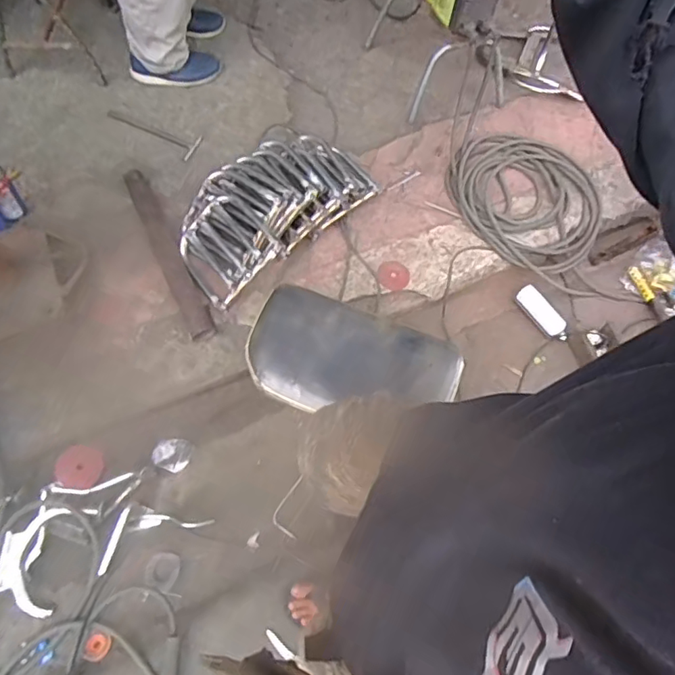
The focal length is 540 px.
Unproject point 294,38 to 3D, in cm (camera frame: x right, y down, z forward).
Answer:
(-13.7, -95.4, 172.0)

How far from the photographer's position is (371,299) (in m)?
1.400

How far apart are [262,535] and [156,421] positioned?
37.2cm

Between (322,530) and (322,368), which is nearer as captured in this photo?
(322,368)

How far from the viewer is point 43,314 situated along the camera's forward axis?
1223mm

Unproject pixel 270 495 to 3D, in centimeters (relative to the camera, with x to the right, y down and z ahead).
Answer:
(-16.6, 38.9, 132.9)

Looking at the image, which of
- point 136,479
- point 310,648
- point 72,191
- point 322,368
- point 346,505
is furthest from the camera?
point 72,191

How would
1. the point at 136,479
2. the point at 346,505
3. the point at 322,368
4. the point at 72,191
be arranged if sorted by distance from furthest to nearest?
1. the point at 72,191
2. the point at 136,479
3. the point at 322,368
4. the point at 346,505

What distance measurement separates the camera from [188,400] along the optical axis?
1.316 metres

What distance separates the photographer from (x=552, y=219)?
1.501 m

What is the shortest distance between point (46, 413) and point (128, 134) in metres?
0.792

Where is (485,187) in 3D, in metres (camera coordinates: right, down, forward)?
(0.422, -0.428, 1.542)

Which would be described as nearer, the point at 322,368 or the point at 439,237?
the point at 322,368

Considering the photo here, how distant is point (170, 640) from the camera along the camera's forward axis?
3.604ft

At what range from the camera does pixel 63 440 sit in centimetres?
124.8

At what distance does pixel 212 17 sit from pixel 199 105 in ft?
1.082

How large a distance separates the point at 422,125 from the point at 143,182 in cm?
86.4

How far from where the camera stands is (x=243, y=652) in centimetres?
109.3

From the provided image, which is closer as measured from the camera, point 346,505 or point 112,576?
point 346,505

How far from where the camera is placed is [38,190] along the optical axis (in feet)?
4.585

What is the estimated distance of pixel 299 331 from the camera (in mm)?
1145

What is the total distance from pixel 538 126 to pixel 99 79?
1338 mm

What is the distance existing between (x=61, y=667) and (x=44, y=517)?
30.3cm
